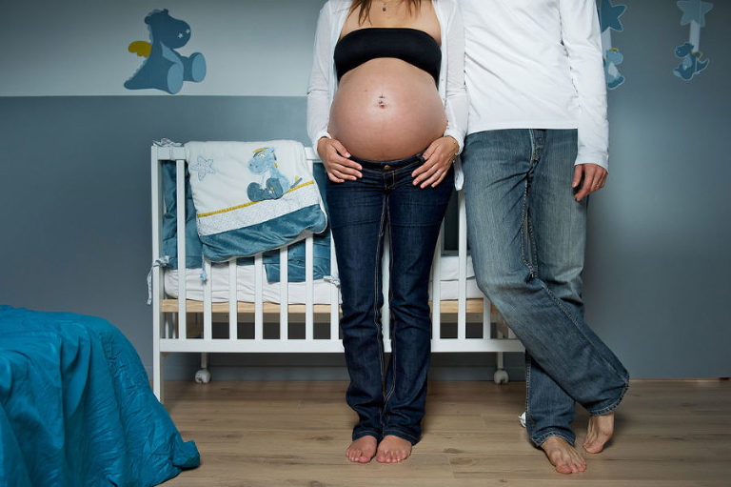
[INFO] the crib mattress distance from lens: 2.6 m
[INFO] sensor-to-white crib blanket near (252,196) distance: 2.5 m
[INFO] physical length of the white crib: 1.2 m
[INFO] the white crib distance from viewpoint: 2.6 m
